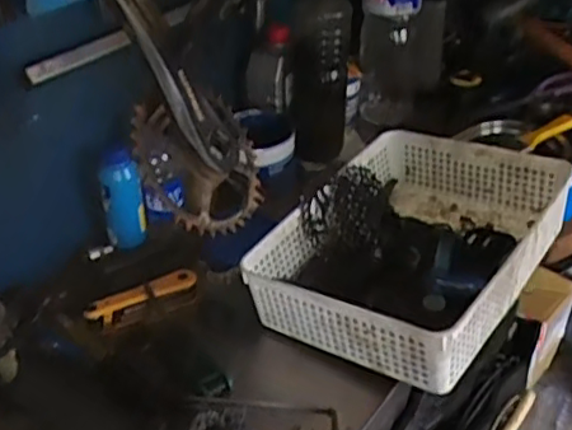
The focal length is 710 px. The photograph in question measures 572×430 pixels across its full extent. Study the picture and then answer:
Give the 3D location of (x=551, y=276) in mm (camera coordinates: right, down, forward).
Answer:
(506, 118, 1383)

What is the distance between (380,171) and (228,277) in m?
0.258

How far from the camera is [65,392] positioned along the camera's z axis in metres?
0.698

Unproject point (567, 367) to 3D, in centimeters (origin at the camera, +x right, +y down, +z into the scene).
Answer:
(66.4, 35.9, 170.9)

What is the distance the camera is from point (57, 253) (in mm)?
823

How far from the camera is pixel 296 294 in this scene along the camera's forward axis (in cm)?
70.9

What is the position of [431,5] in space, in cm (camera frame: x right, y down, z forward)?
(23.0, -33.1, 114.2)

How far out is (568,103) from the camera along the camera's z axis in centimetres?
106.1

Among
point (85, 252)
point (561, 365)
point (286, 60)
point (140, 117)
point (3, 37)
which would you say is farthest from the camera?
point (561, 365)

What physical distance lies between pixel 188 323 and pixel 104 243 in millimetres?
167

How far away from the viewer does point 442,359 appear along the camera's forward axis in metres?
0.639

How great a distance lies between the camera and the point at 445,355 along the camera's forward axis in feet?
2.087

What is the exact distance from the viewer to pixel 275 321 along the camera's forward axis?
2.508 feet

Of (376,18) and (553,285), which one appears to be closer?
(376,18)

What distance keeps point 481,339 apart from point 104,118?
469mm

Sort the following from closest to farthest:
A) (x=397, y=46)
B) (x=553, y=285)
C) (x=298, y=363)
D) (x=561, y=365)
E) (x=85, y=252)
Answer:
(x=298, y=363), (x=85, y=252), (x=397, y=46), (x=553, y=285), (x=561, y=365)

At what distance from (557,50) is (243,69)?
1.632 ft

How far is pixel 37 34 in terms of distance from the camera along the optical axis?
0.703 metres

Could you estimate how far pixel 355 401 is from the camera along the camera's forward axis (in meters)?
0.709

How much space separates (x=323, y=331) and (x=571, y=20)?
2.549ft

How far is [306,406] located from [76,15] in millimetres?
451

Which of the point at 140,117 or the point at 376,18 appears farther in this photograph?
the point at 376,18

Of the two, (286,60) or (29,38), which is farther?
(286,60)
